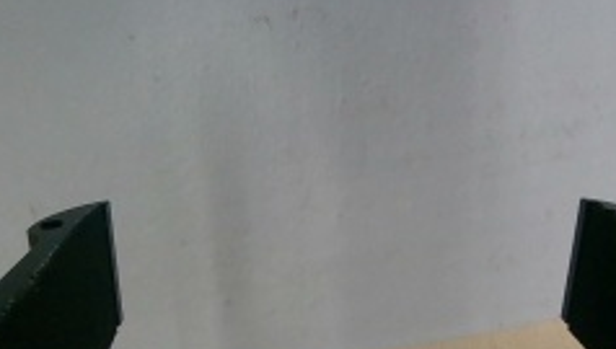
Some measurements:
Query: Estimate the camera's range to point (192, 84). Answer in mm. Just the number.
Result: 174
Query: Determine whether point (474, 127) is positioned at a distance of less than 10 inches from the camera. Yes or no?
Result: yes
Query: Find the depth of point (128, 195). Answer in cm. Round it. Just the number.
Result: 17
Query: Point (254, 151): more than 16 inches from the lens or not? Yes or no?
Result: no
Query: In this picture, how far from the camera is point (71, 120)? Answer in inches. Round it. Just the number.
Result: 7
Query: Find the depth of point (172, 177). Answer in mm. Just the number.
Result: 175
